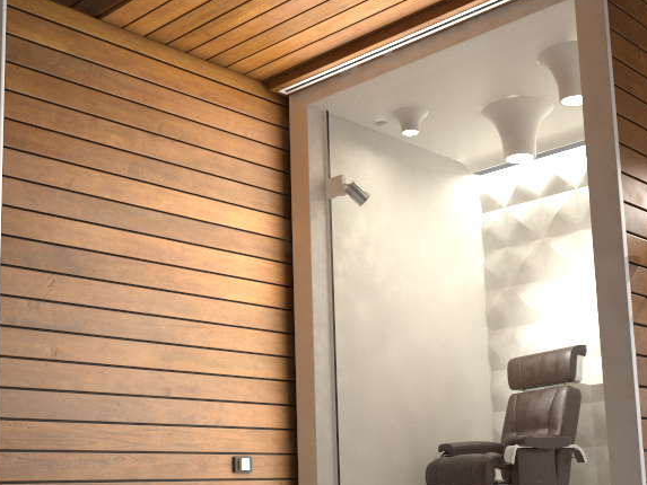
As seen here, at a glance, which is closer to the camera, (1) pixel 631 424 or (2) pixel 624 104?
(1) pixel 631 424

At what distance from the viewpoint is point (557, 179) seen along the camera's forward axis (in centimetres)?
648

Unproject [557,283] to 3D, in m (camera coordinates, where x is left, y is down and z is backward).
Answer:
(-1.50, 0.26, -6.35)

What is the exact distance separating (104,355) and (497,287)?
2.98 metres

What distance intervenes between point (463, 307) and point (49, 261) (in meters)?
2.91

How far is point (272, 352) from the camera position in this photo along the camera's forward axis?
5.45 meters

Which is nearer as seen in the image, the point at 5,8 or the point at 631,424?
the point at 631,424

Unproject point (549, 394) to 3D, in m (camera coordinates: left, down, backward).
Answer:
(-1.31, 0.88, -5.71)

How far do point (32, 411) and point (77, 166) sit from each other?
3.87 ft

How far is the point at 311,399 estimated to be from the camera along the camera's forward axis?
538cm

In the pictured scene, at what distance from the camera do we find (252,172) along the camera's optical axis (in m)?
5.62

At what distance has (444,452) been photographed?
5.72m

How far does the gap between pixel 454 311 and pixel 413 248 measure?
0.53m

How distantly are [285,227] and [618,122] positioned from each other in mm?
2049

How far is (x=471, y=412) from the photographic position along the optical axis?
635 centimetres

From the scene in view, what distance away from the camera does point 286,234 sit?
5711 millimetres

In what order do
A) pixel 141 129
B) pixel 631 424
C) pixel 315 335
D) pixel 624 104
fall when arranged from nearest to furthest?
1. pixel 631 424
2. pixel 624 104
3. pixel 141 129
4. pixel 315 335

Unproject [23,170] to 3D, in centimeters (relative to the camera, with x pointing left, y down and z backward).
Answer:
(134, -32, -458)

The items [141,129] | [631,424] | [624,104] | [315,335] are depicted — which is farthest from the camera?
[315,335]

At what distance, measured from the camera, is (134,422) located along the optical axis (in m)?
4.72

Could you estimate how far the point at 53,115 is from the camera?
476 centimetres

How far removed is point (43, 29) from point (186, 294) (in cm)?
142

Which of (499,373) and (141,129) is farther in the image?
(499,373)
